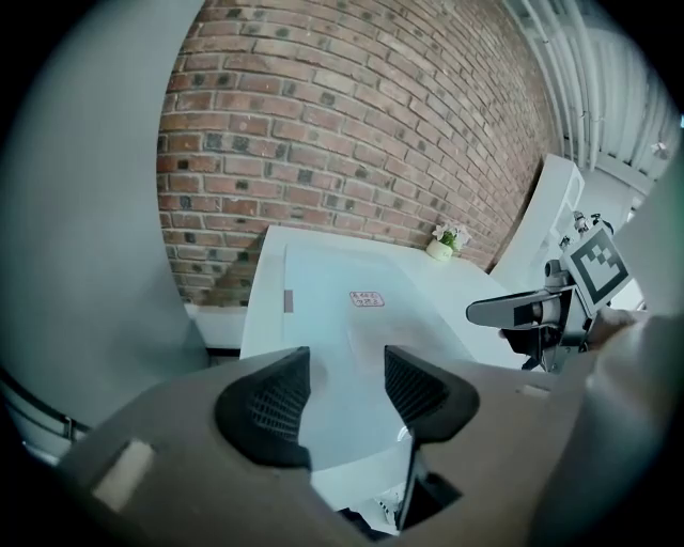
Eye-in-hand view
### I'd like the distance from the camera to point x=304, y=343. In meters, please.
Depth: 0.145m.

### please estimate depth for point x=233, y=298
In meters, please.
The depth is 0.594m.

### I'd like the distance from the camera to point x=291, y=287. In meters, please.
0.204m.

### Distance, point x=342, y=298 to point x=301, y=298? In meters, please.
My estimate is 0.054m.

